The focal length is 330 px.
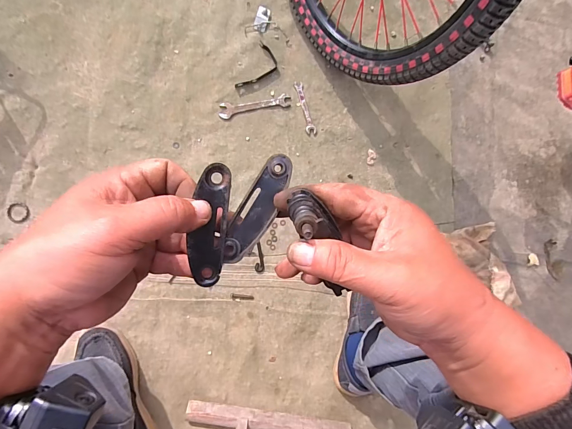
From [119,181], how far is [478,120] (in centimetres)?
81.9

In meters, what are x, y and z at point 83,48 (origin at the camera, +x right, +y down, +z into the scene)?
(-0.390, -0.320, 0.640)

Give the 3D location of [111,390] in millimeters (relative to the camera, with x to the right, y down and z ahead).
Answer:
(-262, 264, 498)

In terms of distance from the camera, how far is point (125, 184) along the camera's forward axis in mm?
209

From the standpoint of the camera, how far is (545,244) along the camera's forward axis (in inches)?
31.10

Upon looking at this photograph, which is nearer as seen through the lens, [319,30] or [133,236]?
[133,236]

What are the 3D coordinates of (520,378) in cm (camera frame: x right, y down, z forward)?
(13.0, 9.1, 18.4)

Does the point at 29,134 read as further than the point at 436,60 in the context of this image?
Yes

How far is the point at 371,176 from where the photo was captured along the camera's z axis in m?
0.734

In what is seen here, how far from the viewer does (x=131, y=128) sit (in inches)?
25.57

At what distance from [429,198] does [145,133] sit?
0.619 metres

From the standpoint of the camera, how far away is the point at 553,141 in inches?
31.64

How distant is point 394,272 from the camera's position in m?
0.179

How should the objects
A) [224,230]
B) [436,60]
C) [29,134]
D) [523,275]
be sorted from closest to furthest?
[224,230], [436,60], [29,134], [523,275]

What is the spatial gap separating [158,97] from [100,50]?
0.136 meters

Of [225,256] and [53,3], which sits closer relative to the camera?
[225,256]

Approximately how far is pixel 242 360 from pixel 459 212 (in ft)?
1.868

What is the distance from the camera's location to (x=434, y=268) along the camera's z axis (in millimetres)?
183

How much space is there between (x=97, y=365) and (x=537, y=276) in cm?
92.3

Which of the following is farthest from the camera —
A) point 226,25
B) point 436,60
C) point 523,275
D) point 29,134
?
point 523,275

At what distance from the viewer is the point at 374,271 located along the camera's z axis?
0.592 ft

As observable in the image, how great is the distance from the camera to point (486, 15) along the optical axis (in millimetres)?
434

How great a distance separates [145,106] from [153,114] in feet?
0.072
